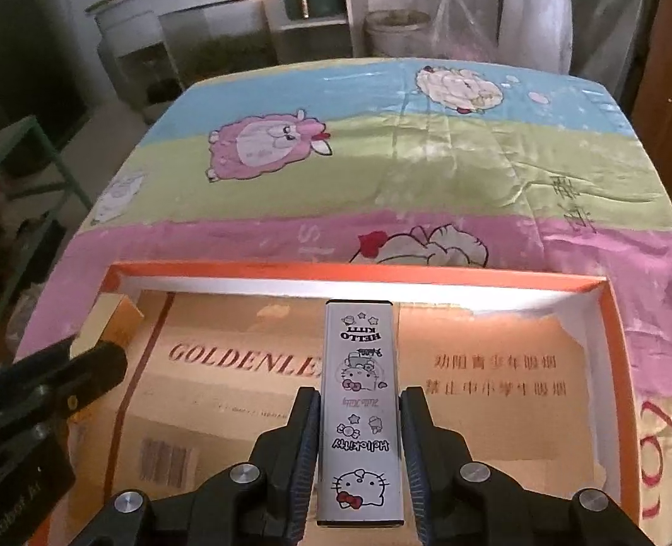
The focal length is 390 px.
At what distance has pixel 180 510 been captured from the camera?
68mm

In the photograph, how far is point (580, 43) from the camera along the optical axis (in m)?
1.00

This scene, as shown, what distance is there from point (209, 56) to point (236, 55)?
6.49 inches

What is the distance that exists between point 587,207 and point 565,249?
52 mm

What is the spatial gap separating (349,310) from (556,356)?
119mm

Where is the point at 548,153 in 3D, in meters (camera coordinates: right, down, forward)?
(0.173, -0.102, 0.278)

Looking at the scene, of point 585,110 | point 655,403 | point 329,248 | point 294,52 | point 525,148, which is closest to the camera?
point 655,403

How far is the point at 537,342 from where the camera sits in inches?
7.21

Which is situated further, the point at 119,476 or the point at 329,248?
the point at 329,248

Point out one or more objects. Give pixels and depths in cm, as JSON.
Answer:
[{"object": "gold block", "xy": [112, 317], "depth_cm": 14.8}, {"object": "white cartoon-cat box", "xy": [359, 415], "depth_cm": 11.4}]

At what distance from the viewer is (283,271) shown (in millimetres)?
207

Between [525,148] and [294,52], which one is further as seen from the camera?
[294,52]

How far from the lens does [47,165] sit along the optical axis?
183.2cm

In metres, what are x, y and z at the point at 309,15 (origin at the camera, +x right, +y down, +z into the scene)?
(-0.125, -1.045, 1.329)

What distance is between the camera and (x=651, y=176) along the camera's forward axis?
0.25 m

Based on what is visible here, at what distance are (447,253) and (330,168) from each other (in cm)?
12.0

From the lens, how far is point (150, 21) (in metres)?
1.30

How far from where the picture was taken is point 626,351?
14.2 cm
